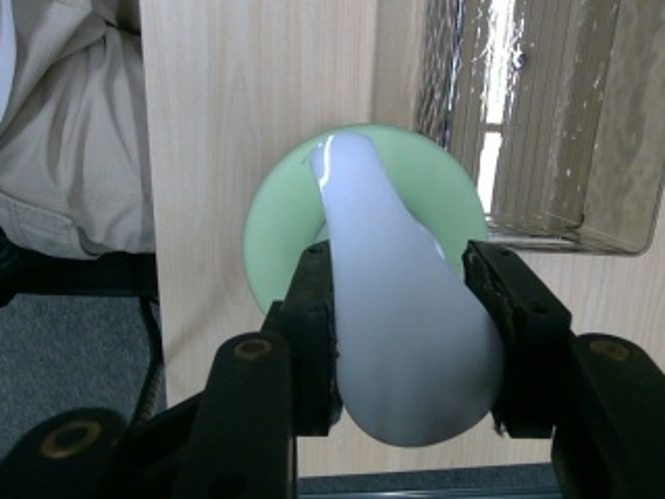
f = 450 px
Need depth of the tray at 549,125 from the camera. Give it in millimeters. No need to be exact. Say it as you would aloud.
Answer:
three hundred forty-one millimetres
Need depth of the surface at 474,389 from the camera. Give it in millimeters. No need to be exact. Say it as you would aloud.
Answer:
seventy-nine millimetres
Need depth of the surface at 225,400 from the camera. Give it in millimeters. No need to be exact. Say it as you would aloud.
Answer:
sixty-one millimetres
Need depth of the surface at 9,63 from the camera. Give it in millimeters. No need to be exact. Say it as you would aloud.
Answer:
three hundred thirteen millimetres
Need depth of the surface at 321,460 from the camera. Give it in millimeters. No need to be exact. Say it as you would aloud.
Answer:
four hundred five millimetres
